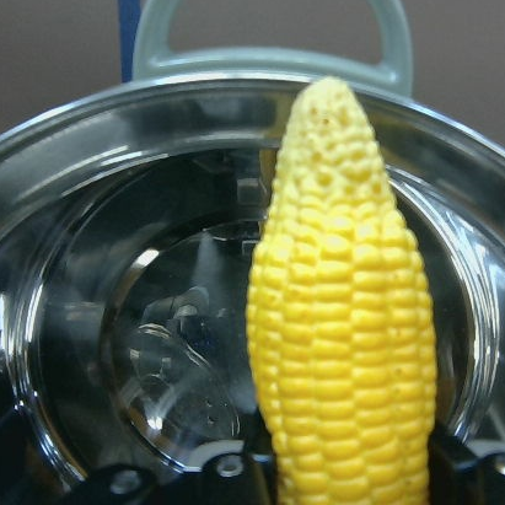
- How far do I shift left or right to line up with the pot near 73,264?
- left: 10.1 cm
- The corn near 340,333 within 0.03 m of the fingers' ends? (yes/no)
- no
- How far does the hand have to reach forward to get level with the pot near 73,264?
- 7.4 cm
